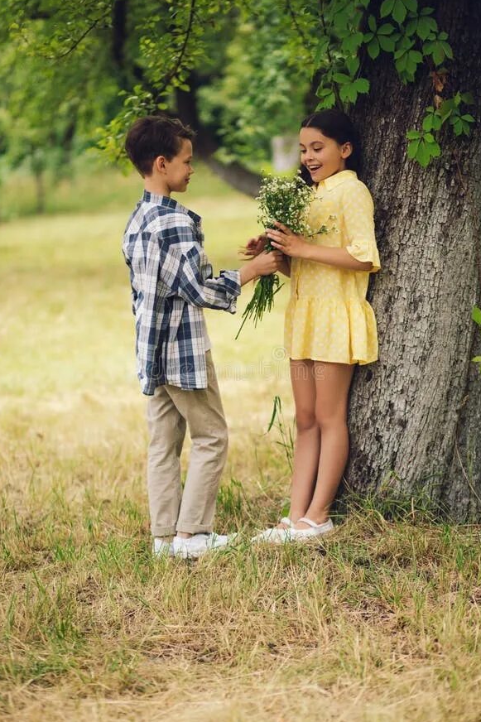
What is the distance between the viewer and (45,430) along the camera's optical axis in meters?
12.9

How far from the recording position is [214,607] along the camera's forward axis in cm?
682

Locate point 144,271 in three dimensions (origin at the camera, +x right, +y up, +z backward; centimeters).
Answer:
(-42, 39, -754)

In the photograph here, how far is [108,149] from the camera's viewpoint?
32.6 feet

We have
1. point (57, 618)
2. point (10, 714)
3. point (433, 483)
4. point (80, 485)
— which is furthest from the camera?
point (80, 485)

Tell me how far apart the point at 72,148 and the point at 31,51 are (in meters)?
51.6

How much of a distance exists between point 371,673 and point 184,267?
226 cm

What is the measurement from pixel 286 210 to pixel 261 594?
1682 millimetres

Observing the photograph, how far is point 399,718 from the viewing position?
206 inches

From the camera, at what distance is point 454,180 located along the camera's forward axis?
25.2ft

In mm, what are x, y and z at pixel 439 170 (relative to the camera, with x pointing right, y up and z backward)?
(884, 849, -7684)

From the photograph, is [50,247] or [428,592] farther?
[50,247]

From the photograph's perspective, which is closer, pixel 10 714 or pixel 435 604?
pixel 10 714

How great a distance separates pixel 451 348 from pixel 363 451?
68 centimetres

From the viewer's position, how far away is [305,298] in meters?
7.94

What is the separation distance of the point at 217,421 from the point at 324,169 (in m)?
1.27

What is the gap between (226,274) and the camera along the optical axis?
7700 mm

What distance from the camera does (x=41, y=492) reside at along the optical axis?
10101 mm

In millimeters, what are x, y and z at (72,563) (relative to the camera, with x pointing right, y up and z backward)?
(-755, -910, -7761)

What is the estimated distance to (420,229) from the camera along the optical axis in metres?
7.77

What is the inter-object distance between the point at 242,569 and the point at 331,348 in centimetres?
115

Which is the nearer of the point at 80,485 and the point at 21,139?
the point at 80,485

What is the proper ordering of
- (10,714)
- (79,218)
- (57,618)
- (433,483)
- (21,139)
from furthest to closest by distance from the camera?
(79,218) → (21,139) → (433,483) → (57,618) → (10,714)
